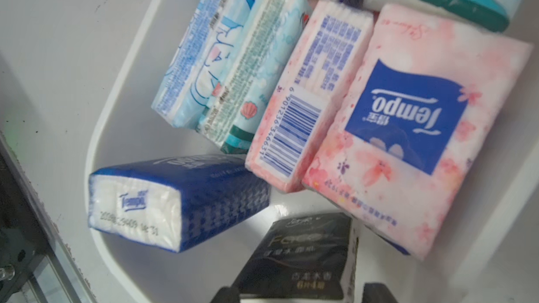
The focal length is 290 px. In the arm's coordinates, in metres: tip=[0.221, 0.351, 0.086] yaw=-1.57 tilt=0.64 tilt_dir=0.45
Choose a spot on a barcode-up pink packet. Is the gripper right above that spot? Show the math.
Barcode-up pink packet: at (309, 101)
Spot straight below the gripper: (288, 294)
Offset right in the picture ≈ 0.004 m
Offset up in the picture ≈ 0.061 m
Picture right, in the arm's axes = (cos(yaw), sin(yaw)) = (cos(-1.57), sin(-1.57)) = (0.001, -1.000)
Picture up, in the arm's axes = (-sin(yaw), cos(yaw)) = (1.000, 0.001)
Move = offset right × picture right + offset up × picture up = 0.004 × (0.001, -1.000) + 0.061 × (1.000, 0.001) = (0.061, -0.004) m
Target = tip + move = (0.221, 0.351) + (0.061, -0.004) = (0.282, 0.347) m
Distance to move = √(0.061² + (-0.004)²) = 0.061 m
Lined up (within 0.02 m)? 0.061 ≥ 0.02, so no
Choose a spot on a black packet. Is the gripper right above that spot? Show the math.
Black packet: at (299, 249)
Spot straight below the gripper: (288, 294)
Offset right in the picture ≈ -0.004 m
Offset up in the picture ≈ 0.004 m
Picture right, in the arm's axes = (cos(yaw), sin(yaw)) = (cos(-1.57), sin(-1.57)) = (0.001, -1.000)
Picture up, in the arm's axes = (-sin(yaw), cos(yaw)) = (1.000, 0.001)
Move = offset right × picture right + offset up × picture up = -0.004 × (0.001, -1.000) + 0.004 × (1.000, 0.001) = (0.004, 0.004) m
Target = tip + move = (0.221, 0.351) + (0.004, 0.004) = (0.225, 0.355) m
Distance to move = √(0.004² + 0.004²) = 0.006 m
Lined up (within 0.02 m)? 0.006 < 0.02, so yes
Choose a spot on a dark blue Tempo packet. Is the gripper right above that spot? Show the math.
Dark blue Tempo packet: at (178, 205)
Spot straight below the gripper: (288, 294)
Offset right in the picture ≈ -0.039 m
Offset up in the picture ≈ 0.025 m
Picture right, in the arm's axes = (cos(yaw), sin(yaw)) = (cos(-1.57), sin(-1.57)) = (0.001, -1.000)
Picture up, in the arm's axes = (-sin(yaw), cos(yaw)) = (1.000, 0.001)
Move = offset right × picture right + offset up × picture up = -0.039 × (0.001, -1.000) + 0.025 × (1.000, 0.001) = (0.025, 0.039) m
Target = tip + move = (0.221, 0.351) + (0.025, 0.039) = (0.246, 0.390) m
Distance to move = √(0.025² + 0.039²) = 0.046 m
Lined up (within 0.02 m)? 0.046 ≥ 0.02, so no
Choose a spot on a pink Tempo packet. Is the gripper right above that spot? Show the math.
Pink Tempo packet: at (412, 128)
Spot straight below the gripper: (288, 294)
Offset right in the picture ≈ 0.039 m
Offset up in the picture ≈ 0.050 m
Picture right, in the arm's axes = (cos(yaw), sin(yaw)) = (cos(-1.57), sin(-1.57)) = (0.001, -1.000)
Picture up, in the arm's axes = (-sin(yaw), cos(yaw)) = (1.000, 0.001)
Move = offset right × picture right + offset up × picture up = 0.039 × (0.001, -1.000) + 0.050 × (1.000, 0.001) = (0.050, -0.039) m
Target = tip + move = (0.221, 0.351) + (0.050, -0.039) = (0.271, 0.312) m
Distance to move = √(0.050² + (-0.039)²) = 0.063 m
Lined up (within 0.02 m)? 0.063 ≥ 0.02, so no
